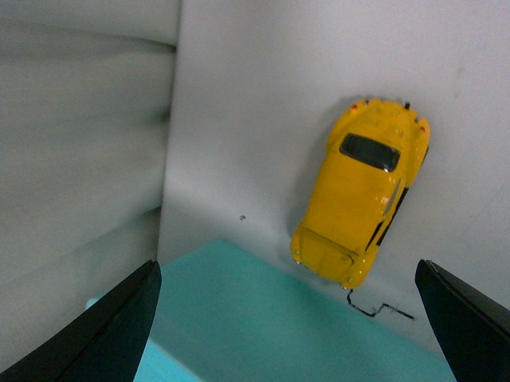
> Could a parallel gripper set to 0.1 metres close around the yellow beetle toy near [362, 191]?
yes
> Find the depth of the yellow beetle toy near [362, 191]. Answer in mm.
144
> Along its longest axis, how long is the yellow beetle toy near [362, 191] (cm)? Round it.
9
